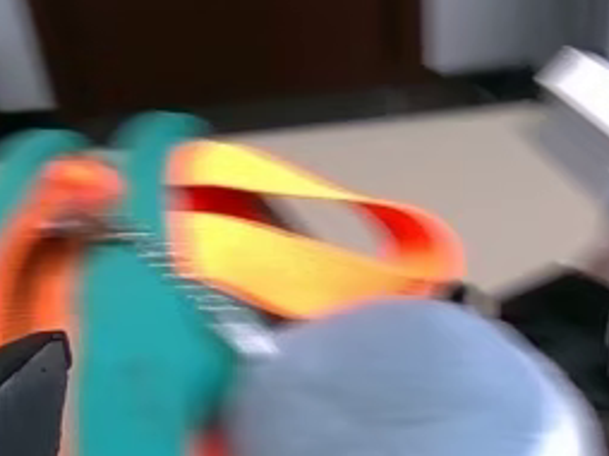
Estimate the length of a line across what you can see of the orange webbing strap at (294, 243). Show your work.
Actual size ~ 6.7 cm
Opposite edges: (183, 203), (431, 292)
Size in the image = sqrt((431 - 183)**2 + (292 - 203)**2) = 263 px
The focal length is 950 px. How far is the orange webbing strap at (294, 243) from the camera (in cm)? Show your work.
Depth = focal length * actual size / size in the image = 950 * 6.7 / 263 = 24.2 cm
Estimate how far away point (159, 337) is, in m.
0.202
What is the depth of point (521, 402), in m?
0.169
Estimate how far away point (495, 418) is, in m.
0.167
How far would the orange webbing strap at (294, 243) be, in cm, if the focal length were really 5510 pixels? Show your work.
Depth = focal length * actual size / size in the image = 5510 * 6.7 / 263 = 140.4 cm
